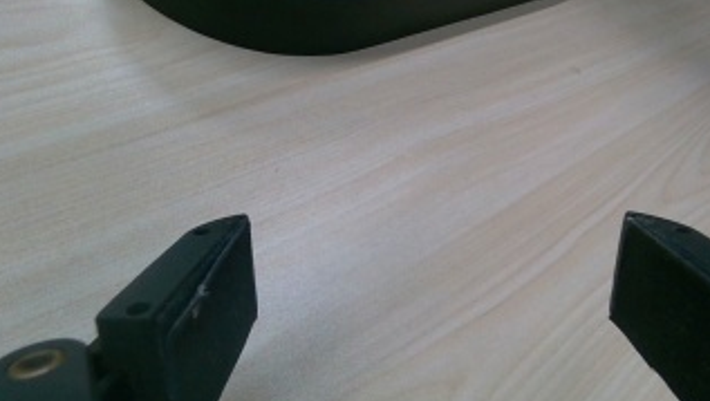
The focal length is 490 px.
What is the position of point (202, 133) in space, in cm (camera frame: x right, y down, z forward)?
(-5.2, -2.3, 17.2)

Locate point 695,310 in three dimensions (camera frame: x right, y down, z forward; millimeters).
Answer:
(53, 17, 71)

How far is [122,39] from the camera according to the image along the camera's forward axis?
0.18 metres

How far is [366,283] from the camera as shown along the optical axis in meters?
0.16

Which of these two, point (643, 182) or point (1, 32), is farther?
point (643, 182)

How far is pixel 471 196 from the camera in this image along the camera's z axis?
0.19 m

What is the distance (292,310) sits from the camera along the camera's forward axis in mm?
147

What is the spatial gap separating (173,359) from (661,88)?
293 millimetres

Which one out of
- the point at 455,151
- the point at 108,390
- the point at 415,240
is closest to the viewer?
the point at 108,390

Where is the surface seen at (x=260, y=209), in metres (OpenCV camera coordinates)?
(-0.031, 0.003, 0.162)

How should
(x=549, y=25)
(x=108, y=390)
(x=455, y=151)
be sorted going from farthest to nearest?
1. (x=549, y=25)
2. (x=455, y=151)
3. (x=108, y=390)

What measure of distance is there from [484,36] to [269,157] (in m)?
0.14

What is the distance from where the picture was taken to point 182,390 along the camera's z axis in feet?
0.22

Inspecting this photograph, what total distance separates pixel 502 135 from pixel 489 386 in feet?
0.36

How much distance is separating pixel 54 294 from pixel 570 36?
266 millimetres

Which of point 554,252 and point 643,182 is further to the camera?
point 643,182

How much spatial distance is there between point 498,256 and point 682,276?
0.335 ft

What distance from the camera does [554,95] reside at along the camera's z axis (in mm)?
234

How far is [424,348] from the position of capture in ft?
0.49

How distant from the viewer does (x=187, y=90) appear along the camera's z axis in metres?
0.18

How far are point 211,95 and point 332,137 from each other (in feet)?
0.15

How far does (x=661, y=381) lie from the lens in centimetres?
16.4

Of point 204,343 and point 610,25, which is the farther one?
point 610,25
